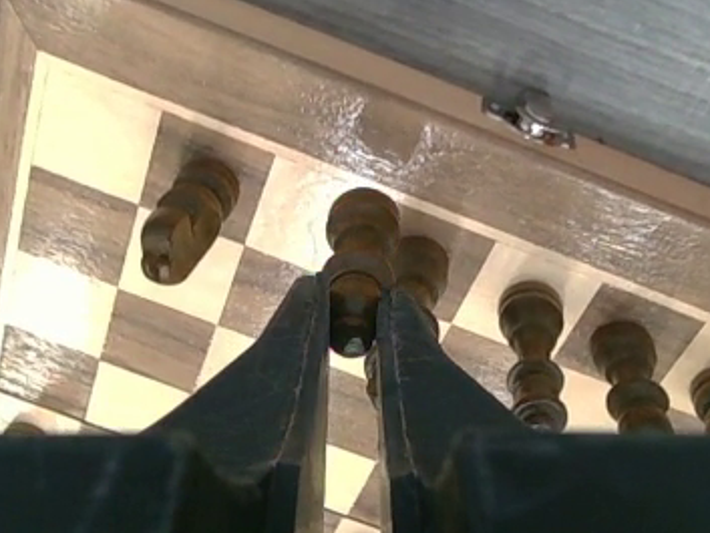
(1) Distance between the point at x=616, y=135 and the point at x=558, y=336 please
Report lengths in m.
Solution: 0.057 m
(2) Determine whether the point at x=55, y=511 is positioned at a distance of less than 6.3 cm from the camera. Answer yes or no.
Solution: Yes
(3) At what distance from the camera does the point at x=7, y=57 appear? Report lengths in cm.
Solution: 19.4 cm
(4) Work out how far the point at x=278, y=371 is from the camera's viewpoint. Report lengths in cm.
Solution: 9.8 cm
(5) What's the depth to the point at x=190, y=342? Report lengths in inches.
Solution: 9.4 in
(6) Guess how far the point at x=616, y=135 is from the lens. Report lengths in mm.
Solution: 209 mm
